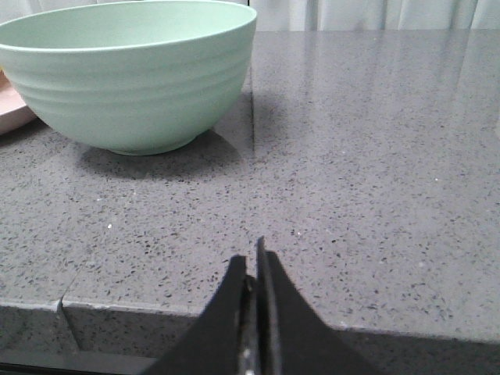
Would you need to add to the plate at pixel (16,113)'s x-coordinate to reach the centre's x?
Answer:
yes
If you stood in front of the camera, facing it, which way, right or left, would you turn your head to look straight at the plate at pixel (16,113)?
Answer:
right
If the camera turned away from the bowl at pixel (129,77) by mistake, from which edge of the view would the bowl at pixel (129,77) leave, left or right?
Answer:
left
